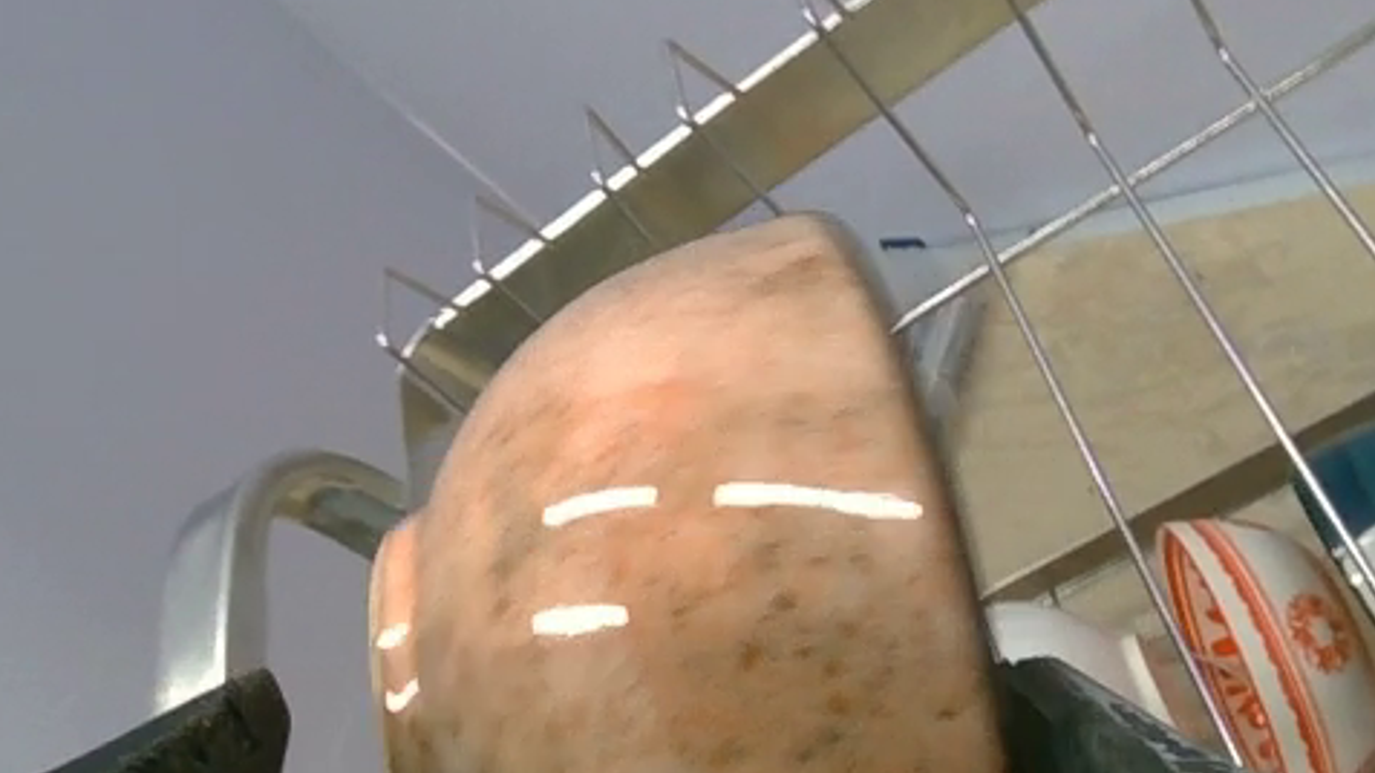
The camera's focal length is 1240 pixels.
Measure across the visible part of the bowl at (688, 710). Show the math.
Actual size ≈ 6.3 cm
Edge pixels: (390, 758), (991, 663)
Size in pixels = sqrt((991 - 390)^2 + (758 - 663)^2) = 608 px
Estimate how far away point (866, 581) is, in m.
0.116
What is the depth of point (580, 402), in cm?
13.0
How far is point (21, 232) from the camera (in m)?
0.556
